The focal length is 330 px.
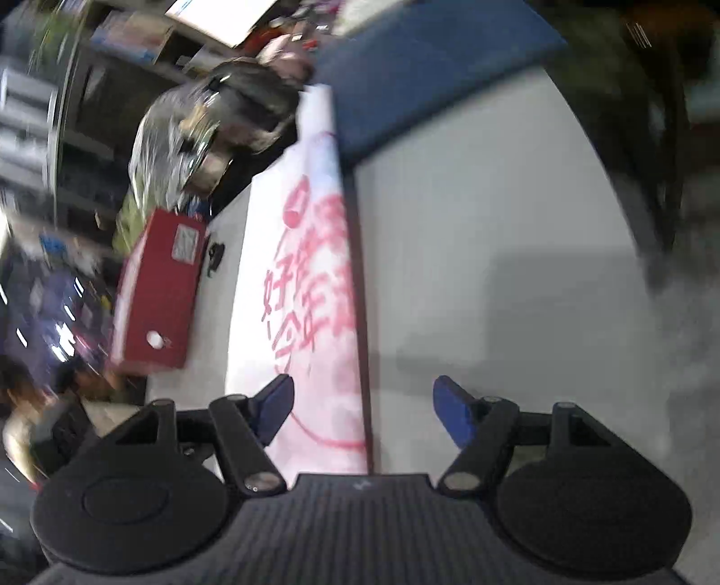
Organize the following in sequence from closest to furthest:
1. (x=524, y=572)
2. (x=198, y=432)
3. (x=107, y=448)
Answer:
(x=524, y=572)
(x=107, y=448)
(x=198, y=432)

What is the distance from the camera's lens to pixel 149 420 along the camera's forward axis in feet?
0.240

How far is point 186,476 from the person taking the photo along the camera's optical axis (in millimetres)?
54

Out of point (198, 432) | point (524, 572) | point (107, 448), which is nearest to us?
point (524, 572)

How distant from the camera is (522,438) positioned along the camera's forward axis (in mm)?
77

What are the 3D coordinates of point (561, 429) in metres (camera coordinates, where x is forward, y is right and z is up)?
(0.072, 0.051, -0.030)

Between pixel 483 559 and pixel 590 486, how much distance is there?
0.029m

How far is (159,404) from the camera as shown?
0.259 feet

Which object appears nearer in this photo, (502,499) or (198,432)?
(502,499)

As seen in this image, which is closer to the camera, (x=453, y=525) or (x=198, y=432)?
(x=453, y=525)

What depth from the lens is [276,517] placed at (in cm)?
4.6

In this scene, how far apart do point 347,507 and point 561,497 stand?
39mm

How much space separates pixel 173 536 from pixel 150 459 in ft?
0.079

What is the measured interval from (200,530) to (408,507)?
35 mm

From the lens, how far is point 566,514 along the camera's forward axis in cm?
4.3

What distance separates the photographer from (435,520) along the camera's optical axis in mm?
46

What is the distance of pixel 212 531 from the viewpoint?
0.133 ft

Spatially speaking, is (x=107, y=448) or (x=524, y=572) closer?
(x=524, y=572)

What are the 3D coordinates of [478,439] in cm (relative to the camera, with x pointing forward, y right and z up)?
(7.3, 2.7, -3.0)

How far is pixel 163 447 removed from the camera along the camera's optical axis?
62 mm

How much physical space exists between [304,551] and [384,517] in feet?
0.047

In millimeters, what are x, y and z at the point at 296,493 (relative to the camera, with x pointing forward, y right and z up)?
(54, -12, -33)
